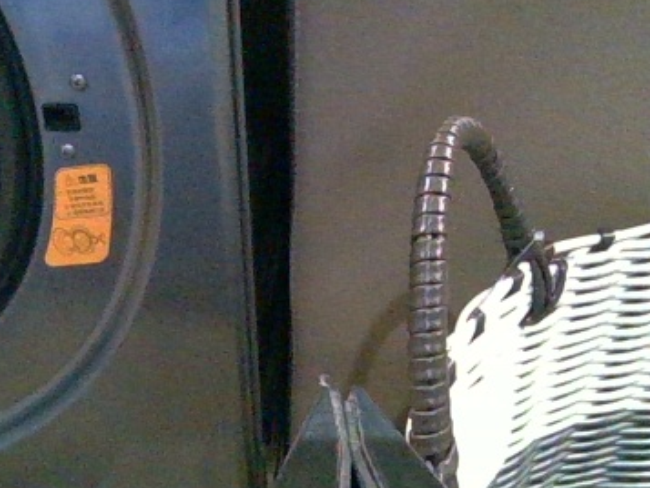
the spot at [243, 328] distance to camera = 41 centimeters
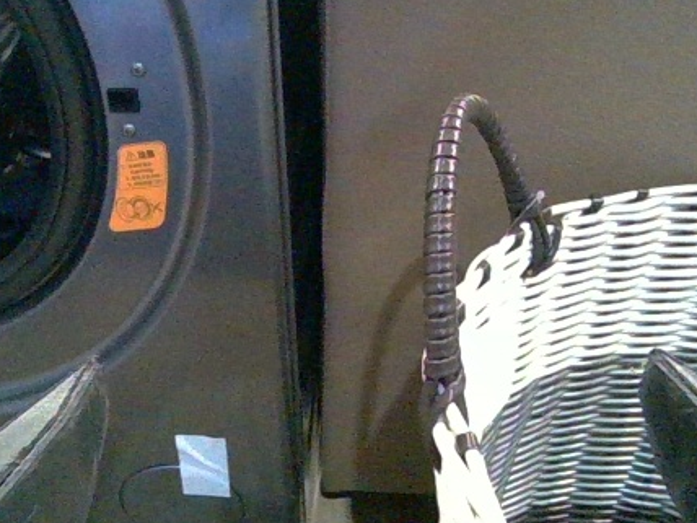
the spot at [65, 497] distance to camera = 8 centimeters
